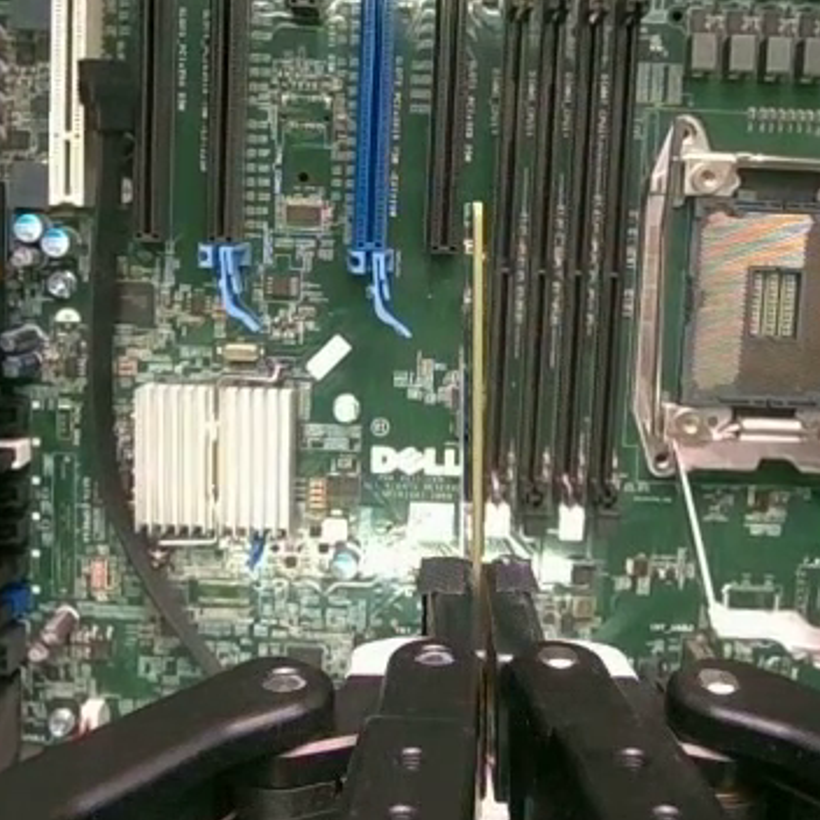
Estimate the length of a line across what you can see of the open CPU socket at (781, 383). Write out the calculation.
Real span ≈ 13.3 cm
Edges: (757, 156), (811, 660)
Span in pixels = √((811 − 757)² + (660 − 156)²) = 507 px
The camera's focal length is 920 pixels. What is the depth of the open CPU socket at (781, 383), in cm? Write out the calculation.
Distance = focal length × real span ÷ span in pixels = 920 × 13.3 ÷ 507 = 24.1 cm
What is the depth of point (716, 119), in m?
0.26
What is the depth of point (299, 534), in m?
0.27
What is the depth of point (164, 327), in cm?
26.3
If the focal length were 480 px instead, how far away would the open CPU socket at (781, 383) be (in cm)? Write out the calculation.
Distance = focal length × real span ÷ span in pixels = 480 × 13.3 ÷ 507 = 12.6 cm
